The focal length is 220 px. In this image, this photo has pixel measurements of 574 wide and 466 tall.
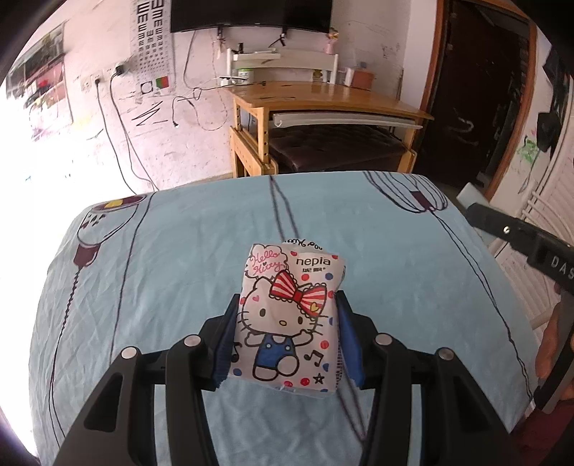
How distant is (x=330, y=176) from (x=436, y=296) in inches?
7.78

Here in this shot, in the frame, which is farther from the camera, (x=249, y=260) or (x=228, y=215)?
(x=228, y=215)

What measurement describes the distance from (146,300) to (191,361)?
0.12 meters

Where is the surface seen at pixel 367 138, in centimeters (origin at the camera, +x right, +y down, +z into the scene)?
(46.8, -62.8, 113.5)

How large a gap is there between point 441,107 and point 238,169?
5.879 feet

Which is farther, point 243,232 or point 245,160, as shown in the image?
point 245,160

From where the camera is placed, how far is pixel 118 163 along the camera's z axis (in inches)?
40.47

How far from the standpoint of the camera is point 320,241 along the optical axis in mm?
206

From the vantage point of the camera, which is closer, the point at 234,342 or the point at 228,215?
the point at 234,342

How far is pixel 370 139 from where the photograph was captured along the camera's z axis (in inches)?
44.54

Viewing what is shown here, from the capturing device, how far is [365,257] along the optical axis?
19.6cm

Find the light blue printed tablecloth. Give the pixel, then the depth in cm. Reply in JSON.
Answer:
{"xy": [172, 265], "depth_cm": 17.7}

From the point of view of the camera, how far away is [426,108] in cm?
132.6

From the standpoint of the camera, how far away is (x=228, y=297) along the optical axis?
0.532 ft

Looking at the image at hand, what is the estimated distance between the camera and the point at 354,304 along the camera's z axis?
0.16m

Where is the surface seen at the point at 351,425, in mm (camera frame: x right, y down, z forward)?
(40, 116, 101)

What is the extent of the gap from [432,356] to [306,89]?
1.19 m

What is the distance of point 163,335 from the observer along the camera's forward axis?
5.30 inches
